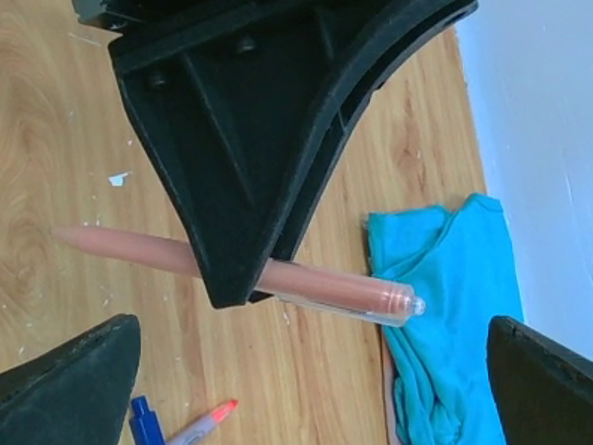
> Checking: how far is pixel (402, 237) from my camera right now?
20.4 inches
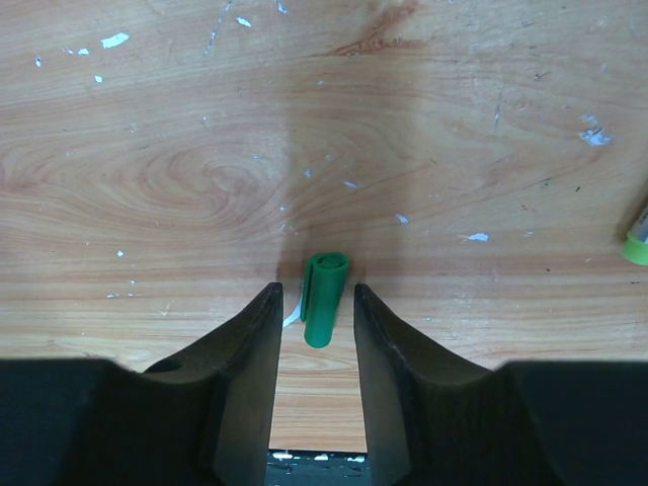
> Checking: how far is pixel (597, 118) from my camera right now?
4.2 inches
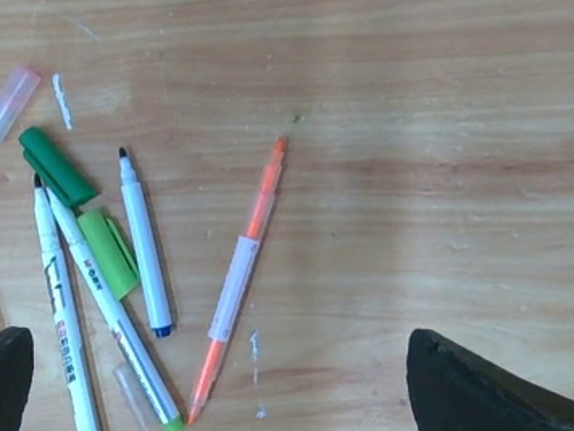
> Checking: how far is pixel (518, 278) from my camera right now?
11.0 inches
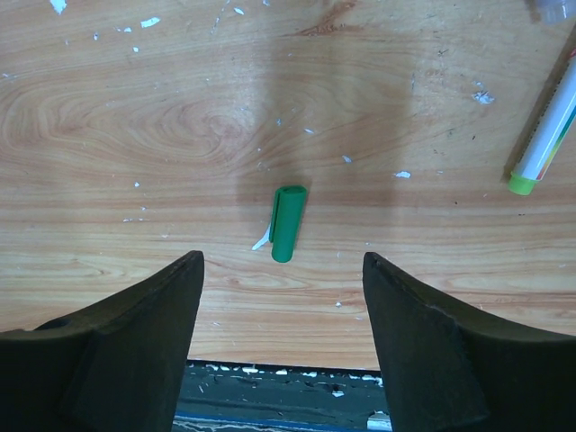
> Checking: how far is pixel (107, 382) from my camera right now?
2.8 inches
